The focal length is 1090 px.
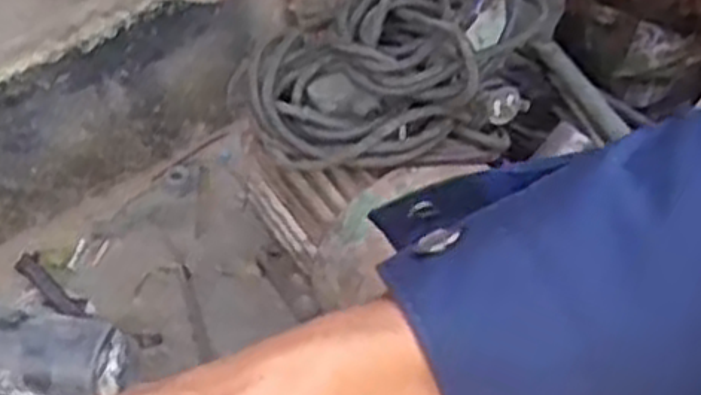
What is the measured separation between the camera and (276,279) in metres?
0.99

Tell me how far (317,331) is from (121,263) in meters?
0.77

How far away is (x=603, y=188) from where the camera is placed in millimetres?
314

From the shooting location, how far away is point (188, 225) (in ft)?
3.47

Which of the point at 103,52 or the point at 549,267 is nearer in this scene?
the point at 549,267

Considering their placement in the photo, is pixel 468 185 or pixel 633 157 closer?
pixel 633 157

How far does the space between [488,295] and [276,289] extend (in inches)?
27.41

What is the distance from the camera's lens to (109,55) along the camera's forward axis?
1028 millimetres

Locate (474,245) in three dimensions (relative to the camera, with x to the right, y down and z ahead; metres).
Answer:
(0.035, 0.014, 0.308)

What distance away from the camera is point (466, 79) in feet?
2.54

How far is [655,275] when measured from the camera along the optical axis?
30.6 centimetres

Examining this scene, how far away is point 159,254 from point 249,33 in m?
0.26

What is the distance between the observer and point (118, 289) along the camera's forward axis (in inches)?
39.29

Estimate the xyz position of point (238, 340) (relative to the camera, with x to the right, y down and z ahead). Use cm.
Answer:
(-9.7, 12.4, 94.1)

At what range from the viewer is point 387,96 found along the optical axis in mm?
806

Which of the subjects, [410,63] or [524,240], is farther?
[410,63]

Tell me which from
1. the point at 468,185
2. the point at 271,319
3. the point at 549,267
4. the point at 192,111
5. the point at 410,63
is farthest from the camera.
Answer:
the point at 192,111

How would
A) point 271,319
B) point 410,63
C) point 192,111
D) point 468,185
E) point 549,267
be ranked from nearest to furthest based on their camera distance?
point 549,267 < point 468,185 < point 410,63 < point 271,319 < point 192,111

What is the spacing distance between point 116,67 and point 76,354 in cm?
42.9

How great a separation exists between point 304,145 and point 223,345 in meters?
0.22

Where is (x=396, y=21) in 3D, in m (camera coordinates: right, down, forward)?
(0.036, -0.138, 0.856)

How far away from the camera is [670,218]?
0.31 meters

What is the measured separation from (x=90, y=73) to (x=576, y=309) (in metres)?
0.80
